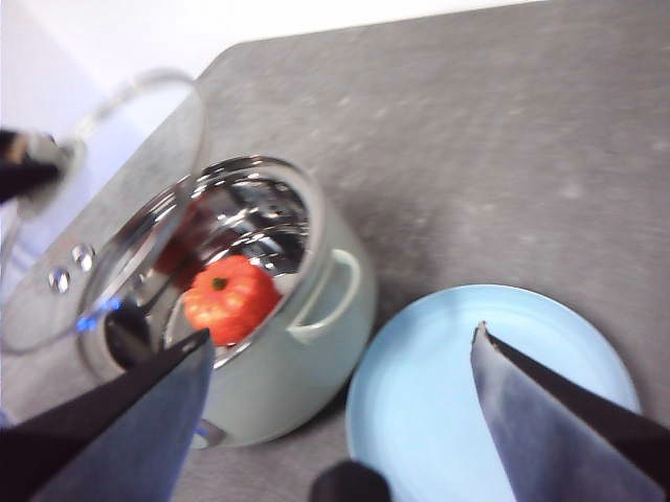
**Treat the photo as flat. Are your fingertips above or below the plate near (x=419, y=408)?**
above

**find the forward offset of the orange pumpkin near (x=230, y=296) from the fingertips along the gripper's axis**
23.2 centimetres

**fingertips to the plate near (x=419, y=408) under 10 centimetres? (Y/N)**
Y

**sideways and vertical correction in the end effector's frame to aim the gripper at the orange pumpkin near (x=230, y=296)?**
9.2 centimetres to the left / 10.4 centimetres down

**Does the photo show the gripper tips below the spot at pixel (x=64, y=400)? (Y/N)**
N

